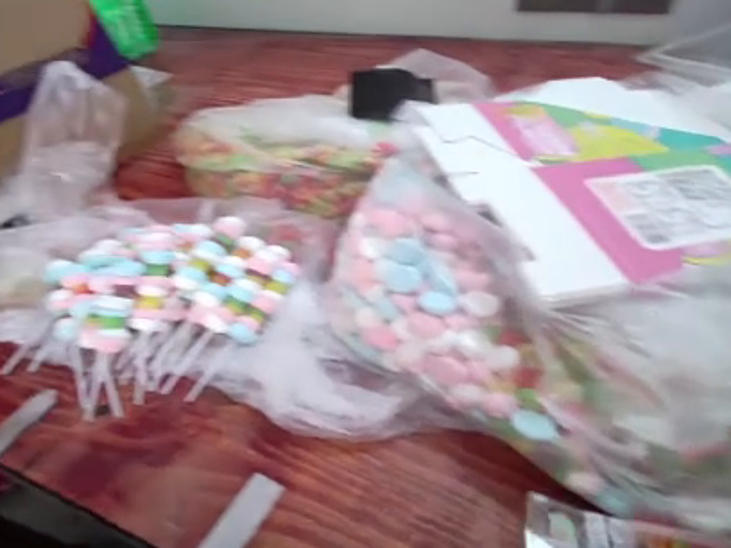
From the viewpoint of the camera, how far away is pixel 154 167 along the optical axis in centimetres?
75.6

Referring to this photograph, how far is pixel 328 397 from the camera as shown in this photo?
0.429 metres

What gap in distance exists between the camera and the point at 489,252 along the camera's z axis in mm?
405

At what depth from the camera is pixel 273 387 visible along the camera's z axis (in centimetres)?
43.1

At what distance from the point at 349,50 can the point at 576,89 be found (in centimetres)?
76.5

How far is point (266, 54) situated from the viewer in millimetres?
1140

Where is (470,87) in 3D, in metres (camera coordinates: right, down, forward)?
(0.134, -0.320, 0.723)

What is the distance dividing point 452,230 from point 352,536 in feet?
0.944

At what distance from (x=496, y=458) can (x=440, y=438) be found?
4.1cm

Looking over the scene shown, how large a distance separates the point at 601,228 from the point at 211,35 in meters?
1.150

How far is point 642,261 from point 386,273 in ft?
0.565

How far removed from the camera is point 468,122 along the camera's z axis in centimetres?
48.6

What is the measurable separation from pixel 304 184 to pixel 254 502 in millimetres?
396

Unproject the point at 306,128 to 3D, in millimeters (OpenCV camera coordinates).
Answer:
(-64, -211, 597)

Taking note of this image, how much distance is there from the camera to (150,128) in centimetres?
75.9

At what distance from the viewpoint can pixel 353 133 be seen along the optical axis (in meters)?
0.595

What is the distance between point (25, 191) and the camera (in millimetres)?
534

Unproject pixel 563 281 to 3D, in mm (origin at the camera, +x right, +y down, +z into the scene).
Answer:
(125, 6, 377)
